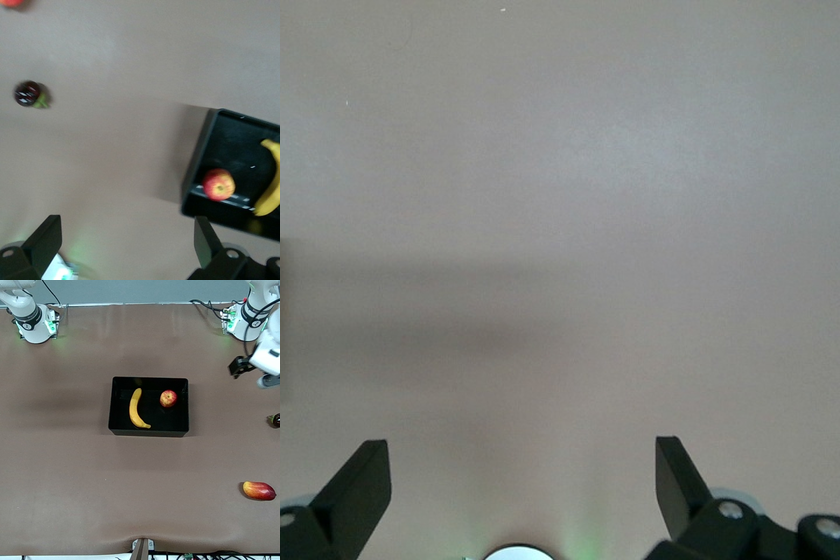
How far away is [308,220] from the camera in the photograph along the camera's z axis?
0.632 metres

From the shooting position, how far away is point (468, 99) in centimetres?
60.1

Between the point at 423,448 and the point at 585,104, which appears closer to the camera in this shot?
the point at 585,104

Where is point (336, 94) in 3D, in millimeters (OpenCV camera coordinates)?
(-302, -250, 601)

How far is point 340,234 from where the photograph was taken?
2.085 feet

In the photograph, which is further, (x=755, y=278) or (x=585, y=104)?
(x=755, y=278)

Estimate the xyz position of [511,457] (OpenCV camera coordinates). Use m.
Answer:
(-0.075, 0.274, 0.695)

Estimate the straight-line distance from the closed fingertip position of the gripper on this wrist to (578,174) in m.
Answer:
0.498

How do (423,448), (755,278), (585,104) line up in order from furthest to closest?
(423,448) > (755,278) > (585,104)

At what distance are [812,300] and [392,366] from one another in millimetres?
619

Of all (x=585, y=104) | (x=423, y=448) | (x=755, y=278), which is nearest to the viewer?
(x=585, y=104)

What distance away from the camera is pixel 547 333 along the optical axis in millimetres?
658

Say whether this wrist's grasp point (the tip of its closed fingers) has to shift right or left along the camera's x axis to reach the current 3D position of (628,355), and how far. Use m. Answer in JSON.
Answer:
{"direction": "right", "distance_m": 0.113}

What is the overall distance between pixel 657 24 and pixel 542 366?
0.489 meters

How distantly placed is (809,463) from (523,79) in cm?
70.3

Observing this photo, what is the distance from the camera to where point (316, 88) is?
60.0 cm

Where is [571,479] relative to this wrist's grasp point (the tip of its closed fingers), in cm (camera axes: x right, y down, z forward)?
(3.0, 25.0, 53.7)

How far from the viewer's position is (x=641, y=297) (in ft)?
2.121

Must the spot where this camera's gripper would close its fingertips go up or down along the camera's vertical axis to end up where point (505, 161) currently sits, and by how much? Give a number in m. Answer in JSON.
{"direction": "up", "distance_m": 0.222}

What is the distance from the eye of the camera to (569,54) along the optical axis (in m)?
0.589

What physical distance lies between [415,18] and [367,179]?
0.222 meters

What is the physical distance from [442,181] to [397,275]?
0.490ft

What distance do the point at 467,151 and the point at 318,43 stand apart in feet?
0.787

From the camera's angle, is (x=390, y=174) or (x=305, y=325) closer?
(x=390, y=174)

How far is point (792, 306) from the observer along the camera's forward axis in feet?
2.120

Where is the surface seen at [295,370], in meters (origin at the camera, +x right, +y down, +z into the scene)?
(-0.401, 0.137, 0.673)

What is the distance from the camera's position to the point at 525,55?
0.590 m
